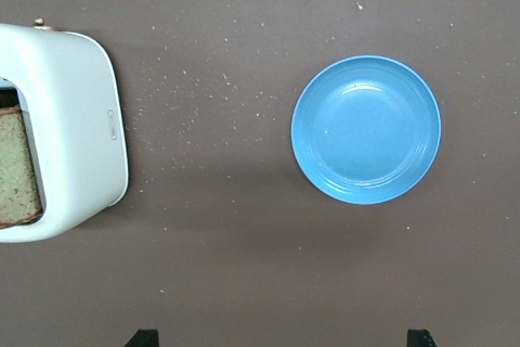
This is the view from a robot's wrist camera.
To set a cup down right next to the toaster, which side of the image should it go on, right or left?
left

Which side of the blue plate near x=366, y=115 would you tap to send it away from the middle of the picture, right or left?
left

